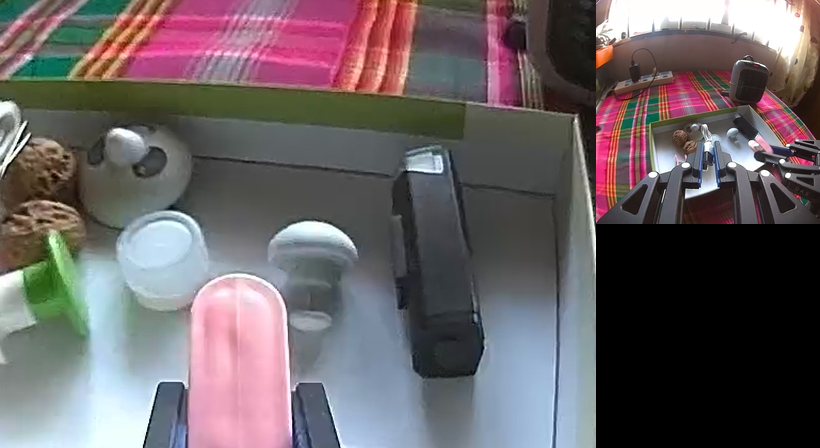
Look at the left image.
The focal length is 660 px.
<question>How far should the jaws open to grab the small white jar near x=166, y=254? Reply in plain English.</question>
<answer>Just about 27 millimeters.</answer>
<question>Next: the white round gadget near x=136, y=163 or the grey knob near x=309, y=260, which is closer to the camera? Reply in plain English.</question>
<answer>It looks like the grey knob is nearer.</answer>
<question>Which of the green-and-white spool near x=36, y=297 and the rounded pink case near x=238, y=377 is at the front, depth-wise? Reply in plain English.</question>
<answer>The rounded pink case is the nearer one.</answer>
